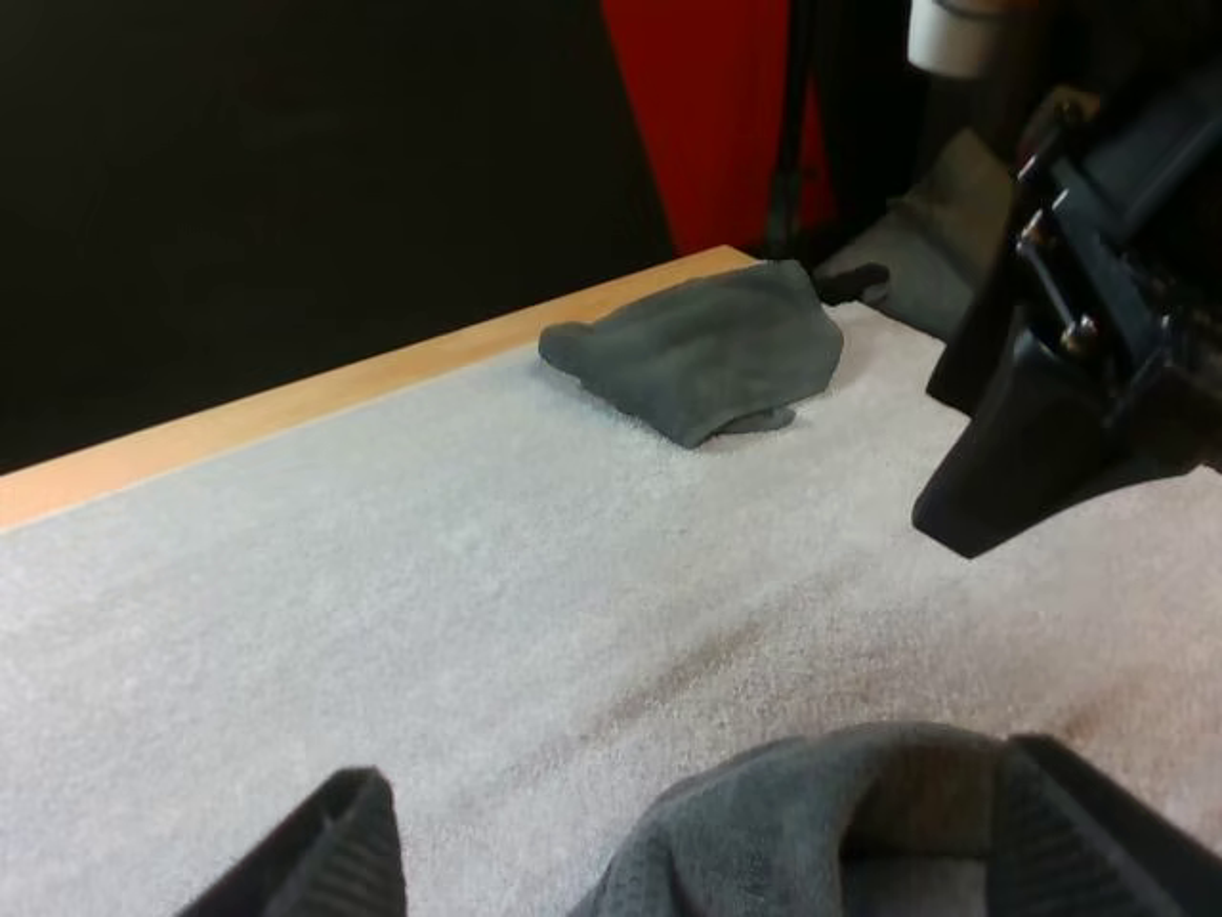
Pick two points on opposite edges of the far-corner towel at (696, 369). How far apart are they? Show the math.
True span ~ 7.5 cm
Opposite edges: (675, 287), (713, 433)
Span in the image = sqrt((713 - 675)**2 + (433 - 287)**2) = 151 px
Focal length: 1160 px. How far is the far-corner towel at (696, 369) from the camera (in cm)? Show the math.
Distance from the camera = focal length * true span / span in the image = 1160 * 7.5 / 151 = 57.6 cm
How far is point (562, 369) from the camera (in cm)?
56.6
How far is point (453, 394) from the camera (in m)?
0.57
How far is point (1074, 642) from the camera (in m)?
0.45
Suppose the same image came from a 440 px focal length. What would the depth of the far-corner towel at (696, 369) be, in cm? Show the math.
Distance from the camera = focal length * true span / span in the image = 440 * 7.5 / 151 = 21.9 cm
